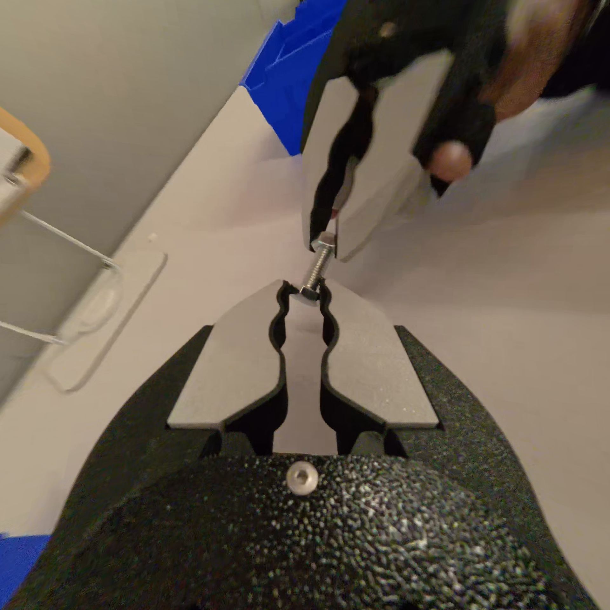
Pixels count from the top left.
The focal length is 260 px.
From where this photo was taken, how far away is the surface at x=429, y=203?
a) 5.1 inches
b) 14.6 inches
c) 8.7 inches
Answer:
c
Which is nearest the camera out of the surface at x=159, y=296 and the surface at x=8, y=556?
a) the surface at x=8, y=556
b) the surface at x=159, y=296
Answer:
a
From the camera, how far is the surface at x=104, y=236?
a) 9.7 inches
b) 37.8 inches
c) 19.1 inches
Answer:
c
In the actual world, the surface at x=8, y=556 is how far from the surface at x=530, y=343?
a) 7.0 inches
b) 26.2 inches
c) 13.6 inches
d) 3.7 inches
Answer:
c
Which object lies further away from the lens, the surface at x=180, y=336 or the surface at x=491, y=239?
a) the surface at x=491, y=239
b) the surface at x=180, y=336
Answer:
b
